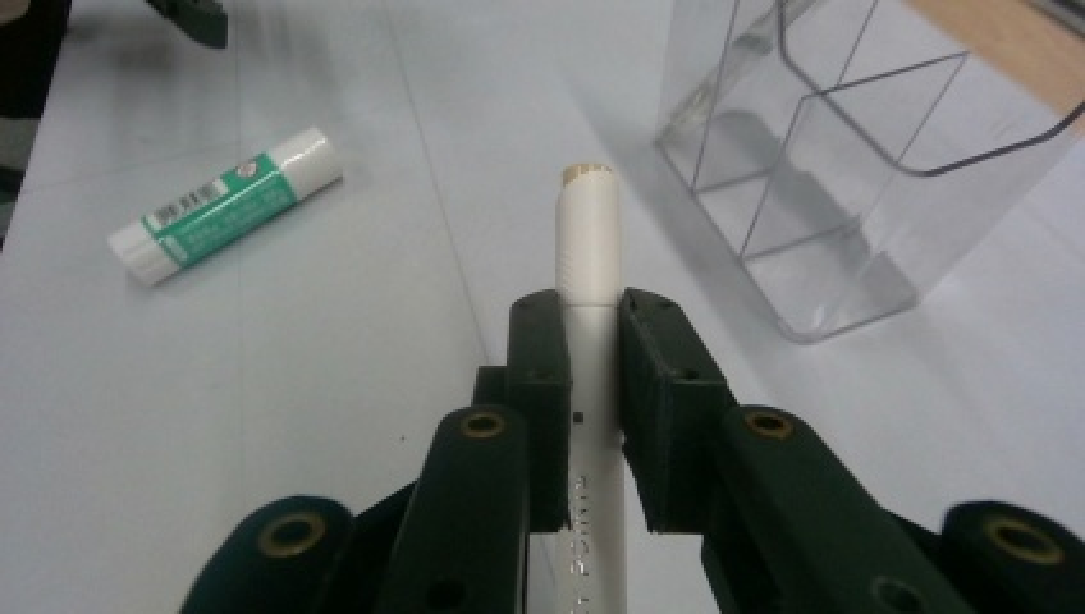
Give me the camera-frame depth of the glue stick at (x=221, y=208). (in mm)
That's 232 millimetres.
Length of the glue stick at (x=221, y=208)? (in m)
I'd guess 0.096 metres.
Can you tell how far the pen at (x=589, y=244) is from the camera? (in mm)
It's about 95 millimetres away.
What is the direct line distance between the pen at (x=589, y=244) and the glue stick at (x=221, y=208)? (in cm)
That's roughly 20.0 centimetres.
